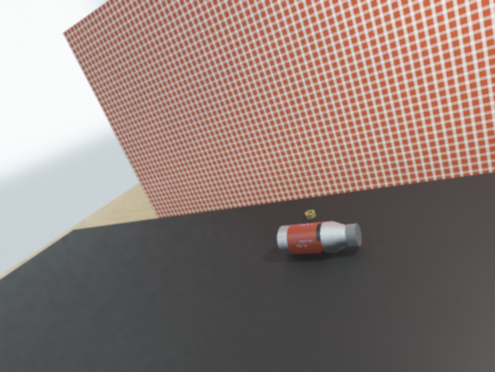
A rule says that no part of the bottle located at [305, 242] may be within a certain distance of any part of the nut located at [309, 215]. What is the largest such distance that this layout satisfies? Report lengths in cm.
About 7.1 centimeters
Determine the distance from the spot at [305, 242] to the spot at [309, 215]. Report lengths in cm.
About 11.8 centimeters
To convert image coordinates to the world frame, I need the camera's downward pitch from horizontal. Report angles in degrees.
About 19°
